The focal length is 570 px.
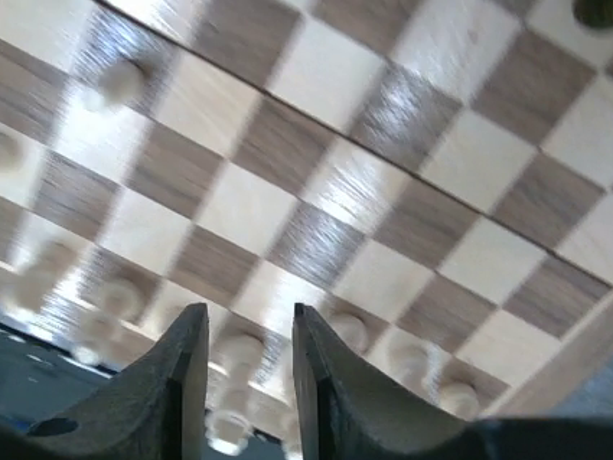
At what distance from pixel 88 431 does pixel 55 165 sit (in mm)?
163

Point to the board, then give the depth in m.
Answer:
[274, 211], 0.214 m

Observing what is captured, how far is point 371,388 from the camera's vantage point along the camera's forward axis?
91mm

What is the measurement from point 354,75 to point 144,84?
0.236ft

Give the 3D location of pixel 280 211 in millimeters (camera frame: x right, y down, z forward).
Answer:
(-10, -7, 214)

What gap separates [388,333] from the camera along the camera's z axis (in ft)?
0.782

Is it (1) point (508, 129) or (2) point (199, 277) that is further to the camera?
(2) point (199, 277)

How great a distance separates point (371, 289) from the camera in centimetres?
22.9

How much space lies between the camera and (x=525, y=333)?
0.236 metres

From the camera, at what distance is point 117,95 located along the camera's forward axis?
0.181 m

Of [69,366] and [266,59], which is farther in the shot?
[69,366]

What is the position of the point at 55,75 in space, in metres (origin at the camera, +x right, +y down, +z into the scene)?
(-0.088, -0.055, 0.193)

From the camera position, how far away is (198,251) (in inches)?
8.80

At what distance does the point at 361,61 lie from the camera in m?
0.190

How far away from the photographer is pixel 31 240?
0.732ft

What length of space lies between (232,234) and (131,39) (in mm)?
79

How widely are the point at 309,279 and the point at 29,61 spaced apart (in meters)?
0.131

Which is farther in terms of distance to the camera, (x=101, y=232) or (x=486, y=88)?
(x=101, y=232)
